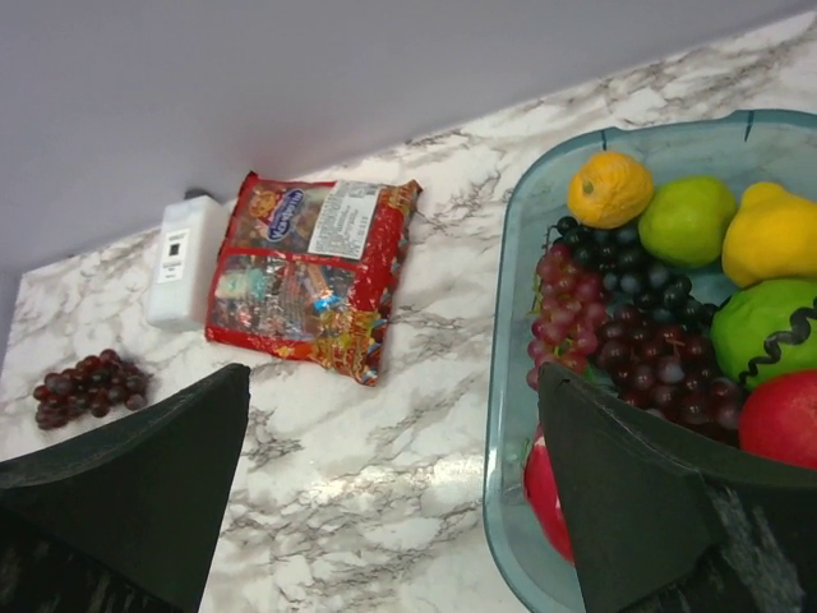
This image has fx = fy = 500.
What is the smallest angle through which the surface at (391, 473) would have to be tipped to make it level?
0°
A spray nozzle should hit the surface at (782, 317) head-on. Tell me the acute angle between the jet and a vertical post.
12°
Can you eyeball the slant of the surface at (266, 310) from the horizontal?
15°
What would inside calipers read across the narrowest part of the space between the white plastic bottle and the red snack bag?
0.018 m
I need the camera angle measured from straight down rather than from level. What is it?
29°
